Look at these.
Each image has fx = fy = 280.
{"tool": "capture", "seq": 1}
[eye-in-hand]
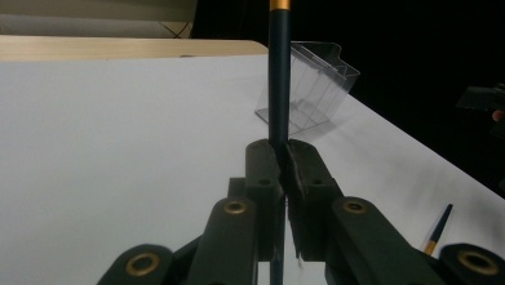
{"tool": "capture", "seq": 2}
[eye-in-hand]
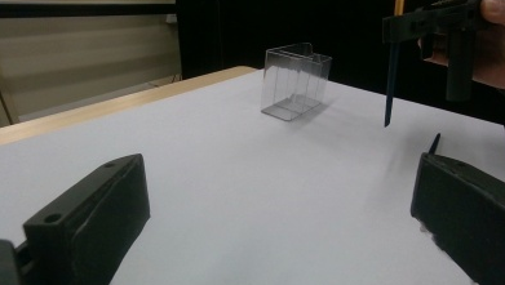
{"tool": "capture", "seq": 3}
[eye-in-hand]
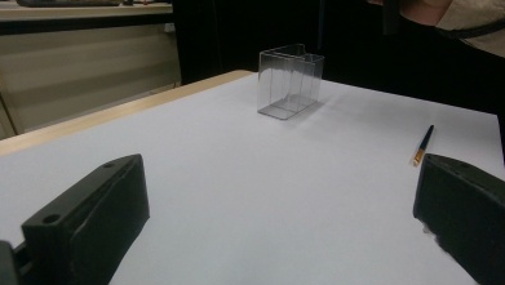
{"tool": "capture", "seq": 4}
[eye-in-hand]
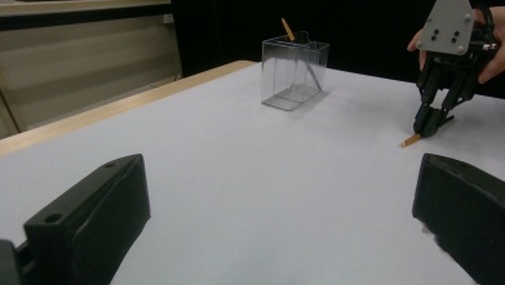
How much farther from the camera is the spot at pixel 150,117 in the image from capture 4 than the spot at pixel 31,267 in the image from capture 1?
26.4 centimetres
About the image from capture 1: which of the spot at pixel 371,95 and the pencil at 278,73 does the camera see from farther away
the spot at pixel 371,95
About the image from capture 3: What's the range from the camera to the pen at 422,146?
~39.0 centimetres
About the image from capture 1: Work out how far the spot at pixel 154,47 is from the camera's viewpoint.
~46.7 centimetres
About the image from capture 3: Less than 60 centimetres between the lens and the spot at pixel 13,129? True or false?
false
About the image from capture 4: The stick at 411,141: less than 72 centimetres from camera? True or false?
true
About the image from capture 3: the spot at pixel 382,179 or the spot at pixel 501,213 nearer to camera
the spot at pixel 501,213
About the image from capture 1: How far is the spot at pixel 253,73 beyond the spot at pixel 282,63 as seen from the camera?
~38.1 centimetres
